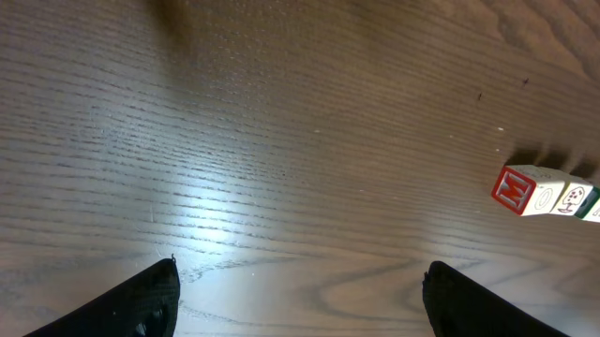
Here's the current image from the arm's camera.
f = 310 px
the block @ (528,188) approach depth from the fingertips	13 centimetres.
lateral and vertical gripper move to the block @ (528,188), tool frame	17 centimetres right / 4 centimetres down.
